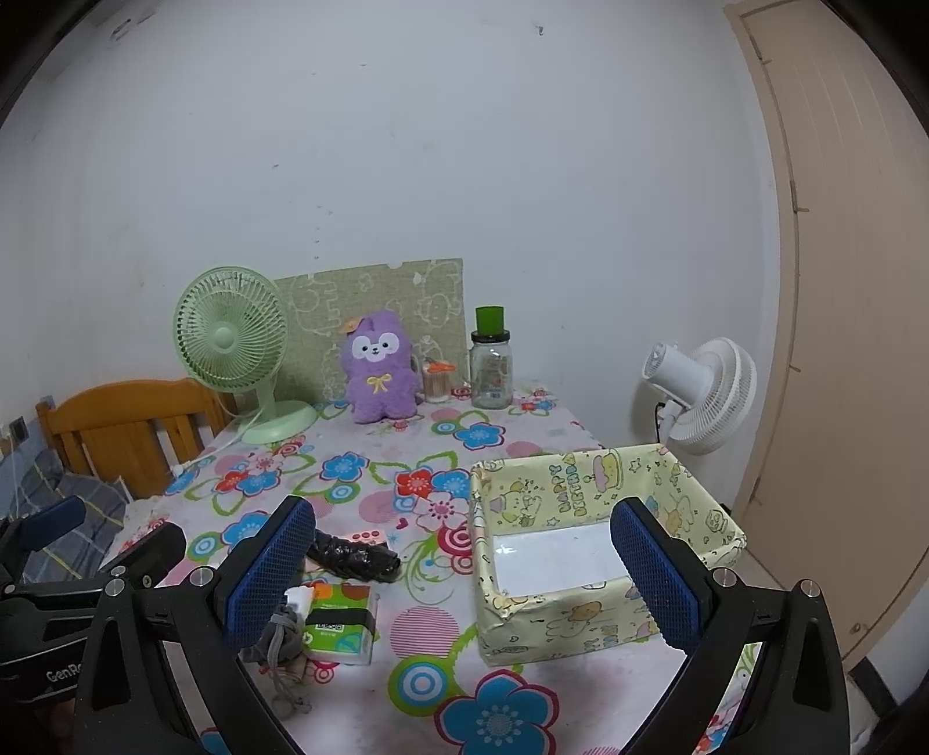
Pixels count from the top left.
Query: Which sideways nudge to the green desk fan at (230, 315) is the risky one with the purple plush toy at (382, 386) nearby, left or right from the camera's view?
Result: Right
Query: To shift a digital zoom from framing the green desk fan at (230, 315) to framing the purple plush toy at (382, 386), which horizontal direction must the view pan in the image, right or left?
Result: Right
